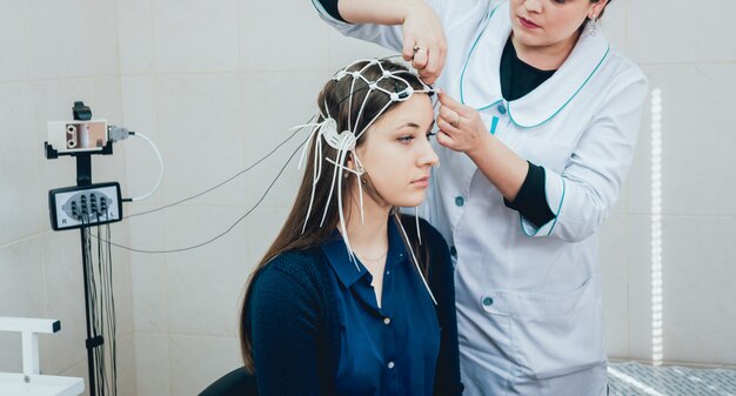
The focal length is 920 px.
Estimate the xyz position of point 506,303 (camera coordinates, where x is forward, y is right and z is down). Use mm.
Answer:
(1767, 264, 202)

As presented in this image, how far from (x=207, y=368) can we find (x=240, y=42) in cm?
108

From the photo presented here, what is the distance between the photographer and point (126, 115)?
2977 mm

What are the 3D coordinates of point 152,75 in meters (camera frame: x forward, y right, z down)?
(2.94, -0.69, -0.39)

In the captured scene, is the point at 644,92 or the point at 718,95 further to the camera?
the point at 718,95

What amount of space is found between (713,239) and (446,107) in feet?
4.58

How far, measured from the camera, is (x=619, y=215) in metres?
2.70

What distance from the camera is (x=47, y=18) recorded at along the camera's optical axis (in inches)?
101

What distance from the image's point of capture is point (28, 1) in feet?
8.14

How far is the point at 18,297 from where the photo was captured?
2480 mm

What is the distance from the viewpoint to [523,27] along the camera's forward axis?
5.67 feet

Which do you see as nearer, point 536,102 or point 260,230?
point 536,102

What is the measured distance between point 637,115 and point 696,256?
1062mm

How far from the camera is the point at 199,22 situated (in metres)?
2.88

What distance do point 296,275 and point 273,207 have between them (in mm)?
1298

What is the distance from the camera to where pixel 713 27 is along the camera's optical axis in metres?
2.57

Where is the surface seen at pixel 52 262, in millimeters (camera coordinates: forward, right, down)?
(2635, -901, 185)

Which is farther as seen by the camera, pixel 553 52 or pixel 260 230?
pixel 260 230

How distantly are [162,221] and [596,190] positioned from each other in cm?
169

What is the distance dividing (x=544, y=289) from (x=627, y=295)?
1.04 m

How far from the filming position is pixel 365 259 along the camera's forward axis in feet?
5.71
